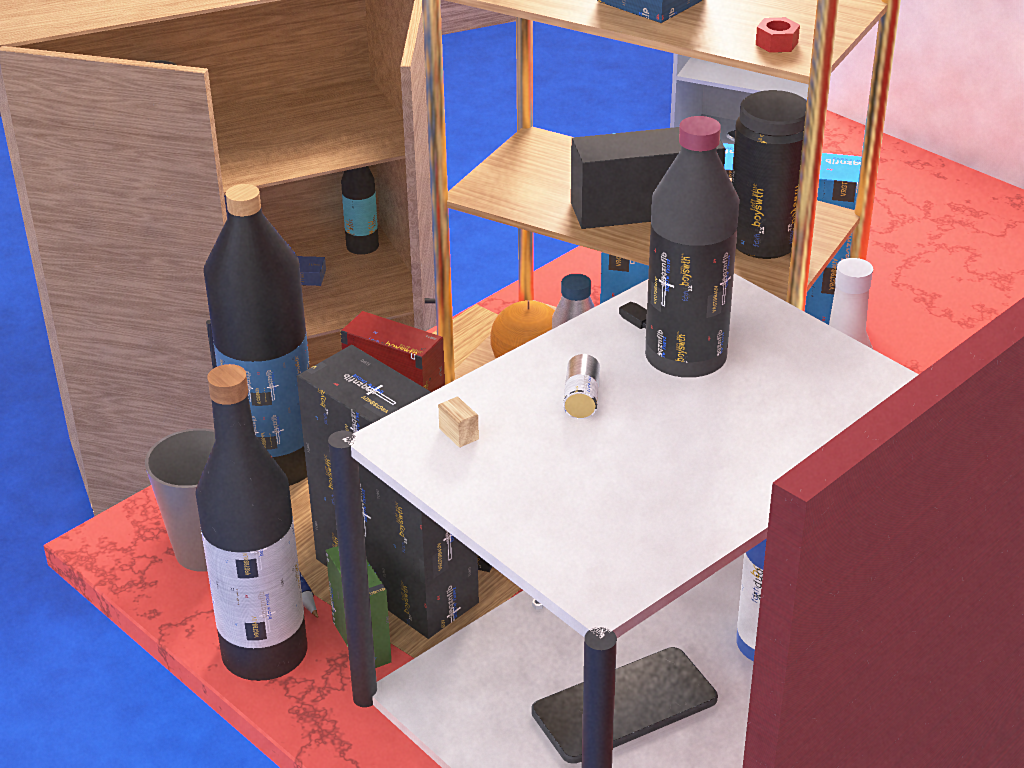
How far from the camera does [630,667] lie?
1466 millimetres

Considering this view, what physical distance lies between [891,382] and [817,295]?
0.528 m

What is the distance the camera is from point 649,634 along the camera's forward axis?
1.509m

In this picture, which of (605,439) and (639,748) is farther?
(639,748)

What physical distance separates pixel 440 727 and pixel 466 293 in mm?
2212

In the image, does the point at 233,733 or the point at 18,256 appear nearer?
the point at 233,733

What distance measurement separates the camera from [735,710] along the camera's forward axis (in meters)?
1.437

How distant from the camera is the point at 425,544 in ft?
4.774

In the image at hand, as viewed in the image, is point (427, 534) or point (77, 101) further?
point (77, 101)

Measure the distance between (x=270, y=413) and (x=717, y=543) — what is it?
579mm

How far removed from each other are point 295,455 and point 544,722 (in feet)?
1.342

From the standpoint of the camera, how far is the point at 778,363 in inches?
53.86

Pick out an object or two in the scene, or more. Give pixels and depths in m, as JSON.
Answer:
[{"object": "battery", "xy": [581, 386], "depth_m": 1.303}, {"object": "jar", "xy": [767, 171], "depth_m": 1.533}]

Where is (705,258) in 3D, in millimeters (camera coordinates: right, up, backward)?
(145, 94, -1288)

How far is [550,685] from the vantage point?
146.2 cm

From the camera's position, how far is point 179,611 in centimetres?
155.3

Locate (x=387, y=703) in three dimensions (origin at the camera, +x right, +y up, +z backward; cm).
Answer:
(-10.5, -27.0, -144.7)

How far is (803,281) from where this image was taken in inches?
59.70
